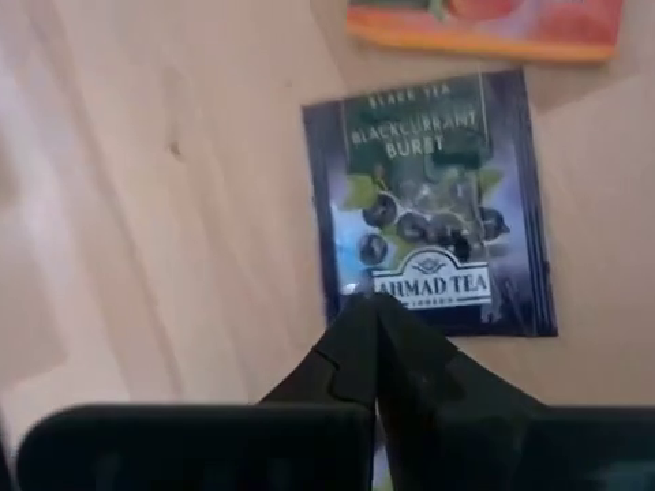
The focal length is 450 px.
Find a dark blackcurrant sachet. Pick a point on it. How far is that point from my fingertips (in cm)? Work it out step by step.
Where the fingertips would meet: pixel (375, 319), depth ≈ 10.9 cm
Dark blackcurrant sachet: pixel (422, 147), depth ≈ 13.0 cm
Forward = object depth − fingertip depth = 13.0 − 10.9 = 2.1 cm
Right of the fingertips ≈ 1.6 cm
Down from the fingertips ≈ -4.7 cm
Total distance = √(forward² + right² + down²) = √(2.1² + 1.6² + (-4.7)²) = 5.4 cm
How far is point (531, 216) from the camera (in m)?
0.12
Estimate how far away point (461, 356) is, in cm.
7.3
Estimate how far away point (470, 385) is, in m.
0.06
